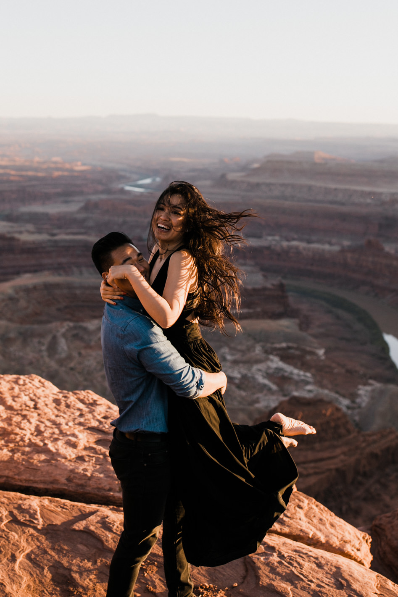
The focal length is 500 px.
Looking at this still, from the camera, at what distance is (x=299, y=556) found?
3628 millimetres

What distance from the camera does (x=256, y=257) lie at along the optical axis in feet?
135

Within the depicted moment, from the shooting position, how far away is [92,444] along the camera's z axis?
4902mm

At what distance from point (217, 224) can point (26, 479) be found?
9.64 ft

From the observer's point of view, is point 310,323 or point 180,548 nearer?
point 180,548

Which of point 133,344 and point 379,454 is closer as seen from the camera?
point 133,344

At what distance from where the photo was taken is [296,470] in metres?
2.42

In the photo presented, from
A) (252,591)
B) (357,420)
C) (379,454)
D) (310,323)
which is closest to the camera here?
(252,591)

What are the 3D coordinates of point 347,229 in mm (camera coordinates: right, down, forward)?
(14591, -6874, 48776)

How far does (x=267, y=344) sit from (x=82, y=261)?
54.5 ft

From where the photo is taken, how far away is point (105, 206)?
2243 inches

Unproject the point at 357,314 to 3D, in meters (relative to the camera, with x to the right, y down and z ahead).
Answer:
(10.53, 1.04, 33.31)

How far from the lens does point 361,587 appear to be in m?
3.27

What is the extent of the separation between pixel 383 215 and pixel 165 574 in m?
51.2

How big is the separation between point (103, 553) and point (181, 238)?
86.3 inches

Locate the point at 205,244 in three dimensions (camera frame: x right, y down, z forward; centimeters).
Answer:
(3, -27, 242)

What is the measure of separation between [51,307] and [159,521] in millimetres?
26848

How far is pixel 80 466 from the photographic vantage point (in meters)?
4.45

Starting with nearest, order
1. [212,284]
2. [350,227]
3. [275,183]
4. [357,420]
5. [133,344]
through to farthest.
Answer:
[133,344] → [212,284] → [357,420] → [350,227] → [275,183]

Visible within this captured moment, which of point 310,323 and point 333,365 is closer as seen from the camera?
point 333,365

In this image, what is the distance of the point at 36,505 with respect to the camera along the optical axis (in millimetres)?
3784

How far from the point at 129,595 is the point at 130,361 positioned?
3.79ft

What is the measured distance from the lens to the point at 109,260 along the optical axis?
2.17 meters
